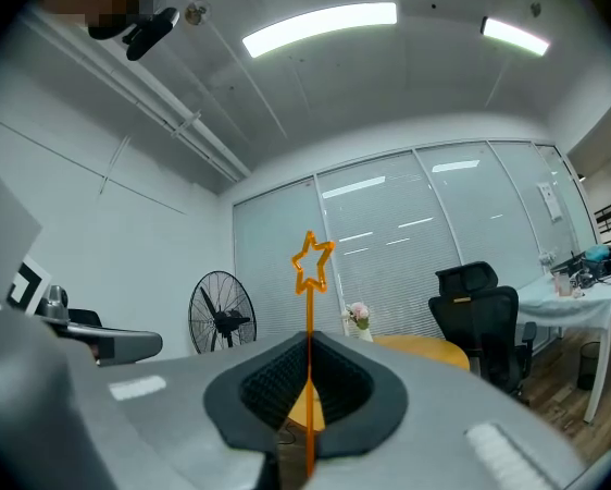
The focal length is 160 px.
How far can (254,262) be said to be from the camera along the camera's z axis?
1719 mm

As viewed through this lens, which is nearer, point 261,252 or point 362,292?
point 362,292

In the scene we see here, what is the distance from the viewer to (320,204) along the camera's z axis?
163.4 centimetres

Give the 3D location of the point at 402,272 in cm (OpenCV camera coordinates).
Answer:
(80.9, 22.8, 123.3)

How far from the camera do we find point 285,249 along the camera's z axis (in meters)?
1.64

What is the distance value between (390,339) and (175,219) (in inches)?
88.32

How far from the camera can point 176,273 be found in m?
1.34

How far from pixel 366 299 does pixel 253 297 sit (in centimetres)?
110.9

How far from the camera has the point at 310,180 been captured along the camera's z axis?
5.758 feet

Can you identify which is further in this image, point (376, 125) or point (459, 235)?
point (376, 125)

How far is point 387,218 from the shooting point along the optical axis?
4.545ft

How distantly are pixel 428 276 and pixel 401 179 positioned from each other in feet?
3.12

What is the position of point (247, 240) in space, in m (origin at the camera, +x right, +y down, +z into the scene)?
(-0.665, -0.058, 1.828)

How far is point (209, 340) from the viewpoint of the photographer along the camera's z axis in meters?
1.14

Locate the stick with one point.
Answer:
[310,299]

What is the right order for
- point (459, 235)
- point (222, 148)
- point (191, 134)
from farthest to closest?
point (222, 148) > point (191, 134) > point (459, 235)

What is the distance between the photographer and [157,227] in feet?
4.14

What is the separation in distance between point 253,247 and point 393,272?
141.2 centimetres
